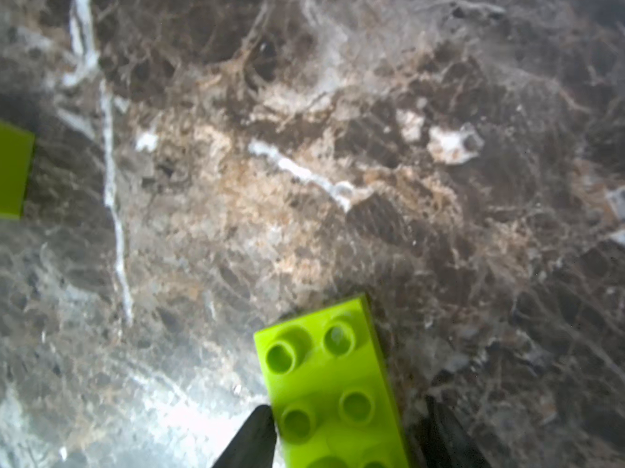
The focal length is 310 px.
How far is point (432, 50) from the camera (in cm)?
10.5
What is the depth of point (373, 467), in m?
0.08
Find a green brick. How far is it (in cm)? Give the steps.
Location: (337, 419)
Edge pixels: (279, 431), (394, 401)
Apparent size = √((394 − 279)² + (431 − 401)²) = 119 px
Physical size ≈ 3.2 cm
Distance = focal length × physical size ÷ apparent size = 310 × 3.2 ÷ 119 = 8.3 cm
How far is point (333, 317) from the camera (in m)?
0.09
